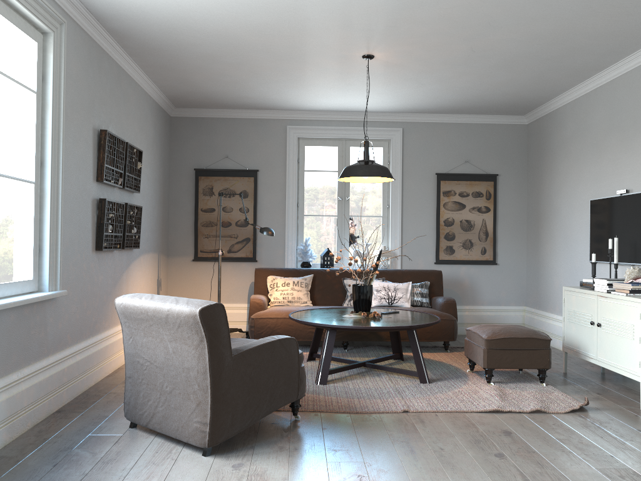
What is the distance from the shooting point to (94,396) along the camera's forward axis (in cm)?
393

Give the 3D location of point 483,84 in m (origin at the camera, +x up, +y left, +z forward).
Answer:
(1.54, -1.65, 5.61)

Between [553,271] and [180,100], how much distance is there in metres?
4.67

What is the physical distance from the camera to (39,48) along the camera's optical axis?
3.48 meters

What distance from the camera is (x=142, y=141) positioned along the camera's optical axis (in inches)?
222

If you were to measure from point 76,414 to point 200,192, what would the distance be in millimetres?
3680

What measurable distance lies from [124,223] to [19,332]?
1.85 metres

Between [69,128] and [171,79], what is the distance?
1.94 m

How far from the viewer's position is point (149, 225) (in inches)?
235

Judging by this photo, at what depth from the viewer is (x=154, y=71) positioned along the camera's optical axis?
5.34 meters

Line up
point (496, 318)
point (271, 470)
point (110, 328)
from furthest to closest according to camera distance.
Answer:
point (496, 318), point (110, 328), point (271, 470)

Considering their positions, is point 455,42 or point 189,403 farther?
point 455,42

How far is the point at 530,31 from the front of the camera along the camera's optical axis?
4.21 meters

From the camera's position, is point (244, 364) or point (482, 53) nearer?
point (244, 364)

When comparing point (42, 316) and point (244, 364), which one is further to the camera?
point (42, 316)

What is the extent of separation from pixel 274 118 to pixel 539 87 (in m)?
3.05

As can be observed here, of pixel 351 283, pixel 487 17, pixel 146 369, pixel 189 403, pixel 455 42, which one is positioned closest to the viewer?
pixel 189 403

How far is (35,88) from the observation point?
3.44 meters

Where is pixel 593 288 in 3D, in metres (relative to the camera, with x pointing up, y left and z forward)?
(-0.43, -2.26, 4.60)

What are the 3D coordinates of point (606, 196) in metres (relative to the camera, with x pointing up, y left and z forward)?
(0.38, -2.67, 5.19)

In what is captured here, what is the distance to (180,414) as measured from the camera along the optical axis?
297cm

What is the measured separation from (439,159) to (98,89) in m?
4.15

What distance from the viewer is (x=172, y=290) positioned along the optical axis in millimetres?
6813
